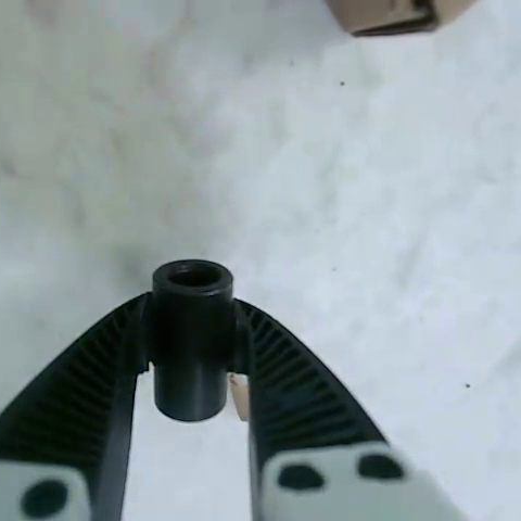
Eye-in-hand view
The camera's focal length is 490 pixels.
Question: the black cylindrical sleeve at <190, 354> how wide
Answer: I'd say 2.0 cm.

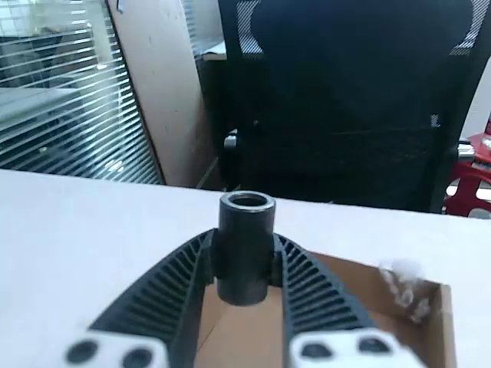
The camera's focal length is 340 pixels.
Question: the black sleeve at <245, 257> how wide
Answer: I'd say 2.0 cm.

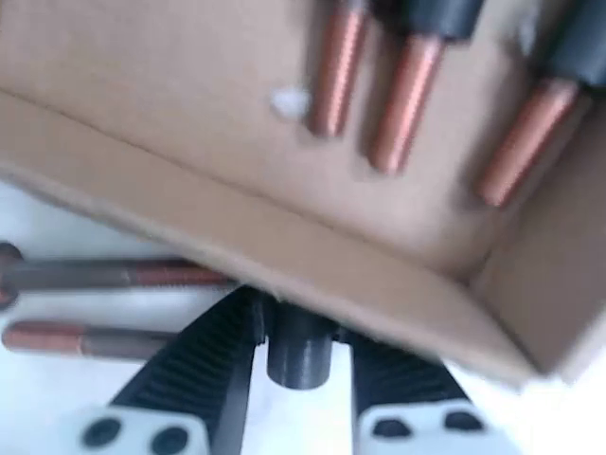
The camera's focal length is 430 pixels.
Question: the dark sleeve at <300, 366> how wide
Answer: I'd say 1.8 cm.

